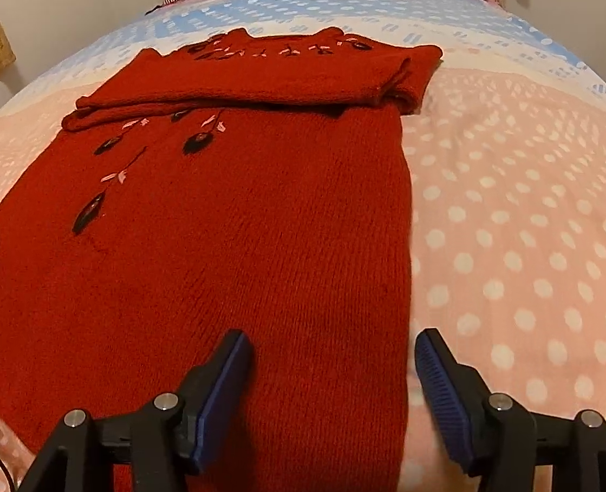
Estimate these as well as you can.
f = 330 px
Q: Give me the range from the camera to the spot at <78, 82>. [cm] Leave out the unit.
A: 47.7
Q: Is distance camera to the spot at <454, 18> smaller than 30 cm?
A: No
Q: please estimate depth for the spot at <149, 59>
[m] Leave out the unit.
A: 0.381
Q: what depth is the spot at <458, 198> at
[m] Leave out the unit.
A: 0.156
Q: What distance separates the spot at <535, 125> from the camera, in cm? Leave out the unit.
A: 21.7
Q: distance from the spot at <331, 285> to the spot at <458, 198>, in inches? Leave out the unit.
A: 3.4
